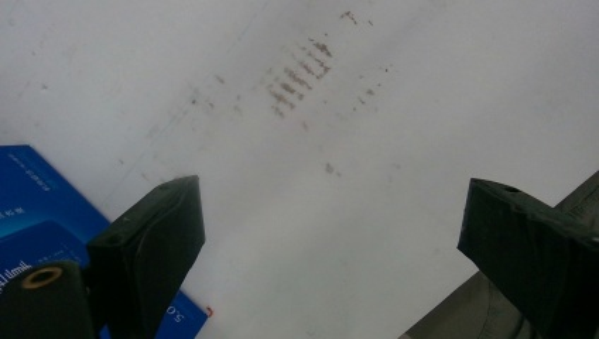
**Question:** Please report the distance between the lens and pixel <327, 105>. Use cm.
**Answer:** 27.0 cm

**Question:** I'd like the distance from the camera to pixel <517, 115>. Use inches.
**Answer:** 10.1 in

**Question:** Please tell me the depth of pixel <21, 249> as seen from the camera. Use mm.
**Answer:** 218 mm

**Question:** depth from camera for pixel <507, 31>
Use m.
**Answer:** 0.248 m

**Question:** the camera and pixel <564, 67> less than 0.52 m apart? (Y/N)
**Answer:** Y

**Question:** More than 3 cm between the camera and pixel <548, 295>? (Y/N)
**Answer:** Y

